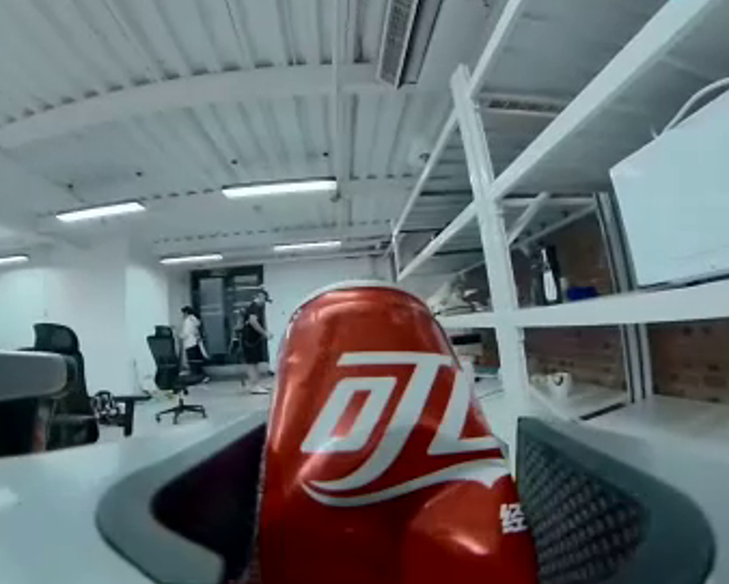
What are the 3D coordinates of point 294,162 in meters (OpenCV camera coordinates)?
(-0.820, -1.463, 3.510)

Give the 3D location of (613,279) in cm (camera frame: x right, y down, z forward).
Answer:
(99.9, -3.4, 109.1)

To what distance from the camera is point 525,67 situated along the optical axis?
2.935 feet

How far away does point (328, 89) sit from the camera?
2.06 metres

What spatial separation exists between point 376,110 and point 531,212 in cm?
213.7

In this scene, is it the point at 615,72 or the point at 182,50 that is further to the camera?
the point at 182,50

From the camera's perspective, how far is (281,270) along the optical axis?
568.9 cm

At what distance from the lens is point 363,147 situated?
10.864 ft

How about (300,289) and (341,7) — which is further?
(300,289)

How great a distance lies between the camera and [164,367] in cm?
384.4

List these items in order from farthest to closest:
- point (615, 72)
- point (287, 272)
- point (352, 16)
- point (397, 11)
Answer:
point (287, 272), point (352, 16), point (397, 11), point (615, 72)

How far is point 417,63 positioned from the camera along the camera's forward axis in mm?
1773

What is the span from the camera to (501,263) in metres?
1.00

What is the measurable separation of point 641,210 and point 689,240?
110mm

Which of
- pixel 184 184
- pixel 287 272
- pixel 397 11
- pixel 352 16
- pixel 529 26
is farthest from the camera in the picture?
pixel 287 272

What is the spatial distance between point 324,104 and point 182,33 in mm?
1258

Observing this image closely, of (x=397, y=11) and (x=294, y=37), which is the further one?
(x=294, y=37)

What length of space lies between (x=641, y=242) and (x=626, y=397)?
38.65 inches

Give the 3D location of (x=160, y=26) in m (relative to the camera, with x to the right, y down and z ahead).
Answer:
(-1.323, -1.601, 1.484)

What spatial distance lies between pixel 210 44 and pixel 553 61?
2.08 meters

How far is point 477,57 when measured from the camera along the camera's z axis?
5.324ft

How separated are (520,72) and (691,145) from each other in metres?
0.83

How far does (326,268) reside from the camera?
228.25 inches
